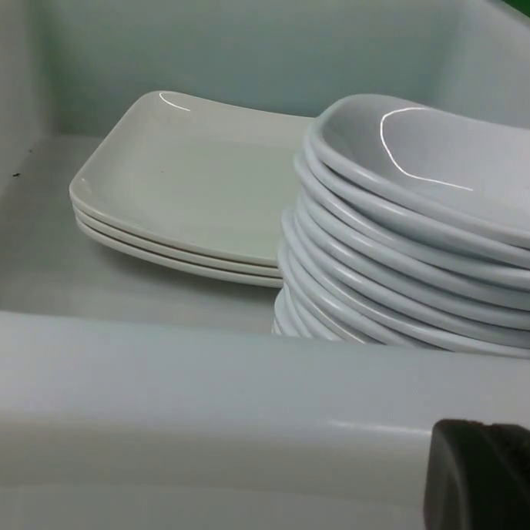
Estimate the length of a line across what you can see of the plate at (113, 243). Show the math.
Physical size ≈ 11.8 cm
Edges: (83, 232), (270, 287)
Size in the image = √((270 - 83)² + (287 - 232)²) = 195 px
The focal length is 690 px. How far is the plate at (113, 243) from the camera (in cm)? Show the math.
Distance = focal length × physical size / size in the image = 690 × 11.8 / 195 = 41.8 cm
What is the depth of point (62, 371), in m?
0.142
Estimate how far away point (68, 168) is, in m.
0.557
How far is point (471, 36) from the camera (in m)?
0.543
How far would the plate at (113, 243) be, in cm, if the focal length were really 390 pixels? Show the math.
Distance = focal length × physical size / size in the image = 390 × 11.8 / 195 = 23.6 cm
